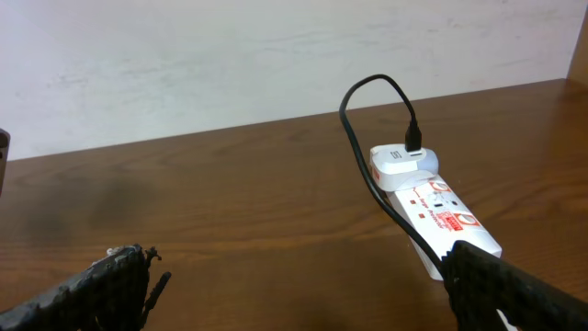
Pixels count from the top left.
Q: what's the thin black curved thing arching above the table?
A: a black cable
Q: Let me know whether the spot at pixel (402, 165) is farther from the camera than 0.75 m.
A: No.
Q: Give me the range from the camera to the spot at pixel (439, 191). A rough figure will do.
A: I'd estimate 0.32 m.
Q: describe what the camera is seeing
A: A brown wooden table against a pale wall, with a small white device plugged into a black cable by a white box with red print, and black gripper fingers at the bottom edges.
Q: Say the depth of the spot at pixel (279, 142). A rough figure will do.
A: About 0.53 m.
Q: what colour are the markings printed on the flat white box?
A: red or orange-red
